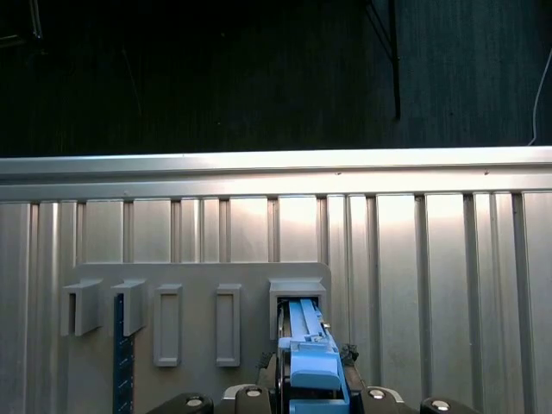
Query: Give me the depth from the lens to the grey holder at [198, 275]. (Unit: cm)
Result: 26.4 cm
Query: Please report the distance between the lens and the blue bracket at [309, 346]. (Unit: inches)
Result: 5.4 in
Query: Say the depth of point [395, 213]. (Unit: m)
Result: 0.276 m
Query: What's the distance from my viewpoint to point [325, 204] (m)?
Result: 0.279 m
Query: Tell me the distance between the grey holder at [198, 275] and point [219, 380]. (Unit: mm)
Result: 82 mm
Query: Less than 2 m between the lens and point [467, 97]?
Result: Yes
